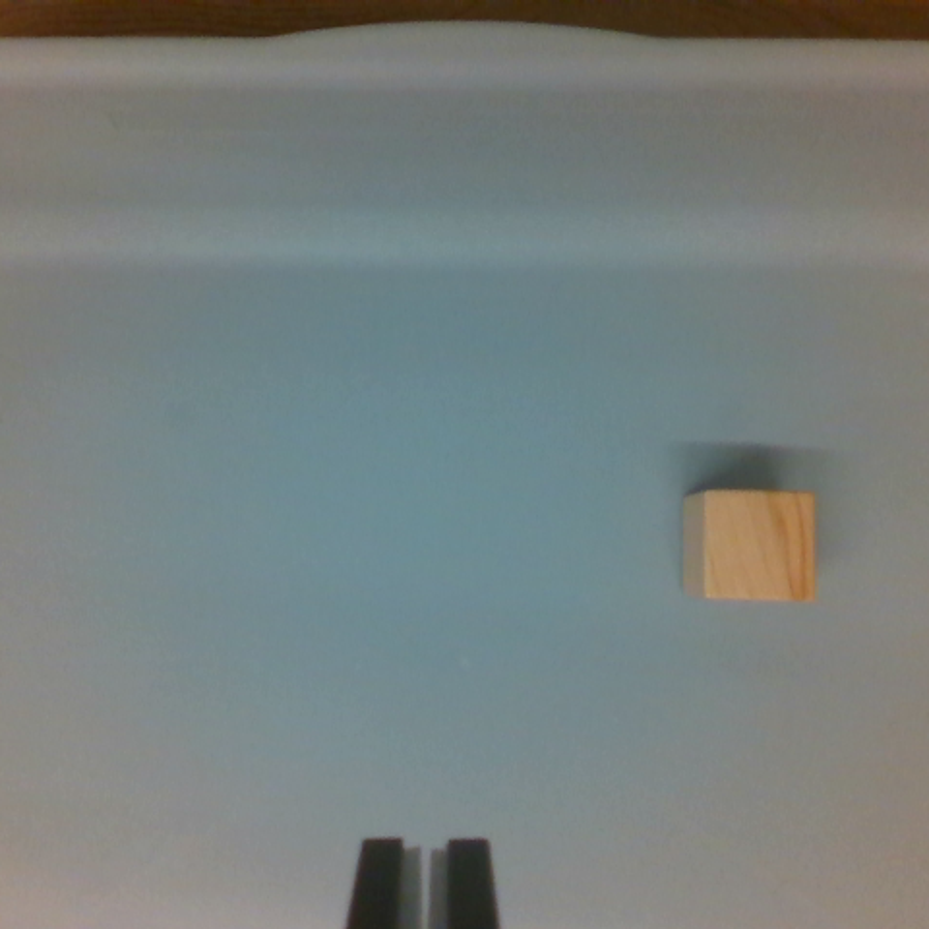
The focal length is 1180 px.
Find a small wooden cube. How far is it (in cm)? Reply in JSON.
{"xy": [749, 540], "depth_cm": 47.6}
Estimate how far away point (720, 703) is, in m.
0.514
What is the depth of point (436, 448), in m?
0.522
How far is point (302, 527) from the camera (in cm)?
52.0
